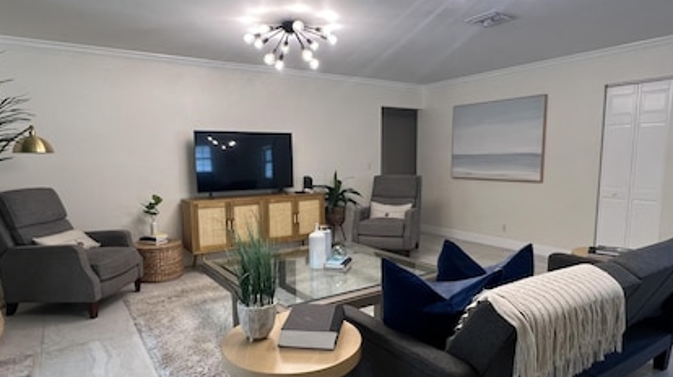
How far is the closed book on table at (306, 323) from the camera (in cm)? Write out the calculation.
Edge pixels: (281, 326), (342, 326)
Actual size ≈ 22.4 cm
Size in the image = 342 − 281 = 61 px
Focal length ≈ 420 px
Depth = focal length × actual size / size in the image = 420 × 22.4 / 61 = 154.2 cm
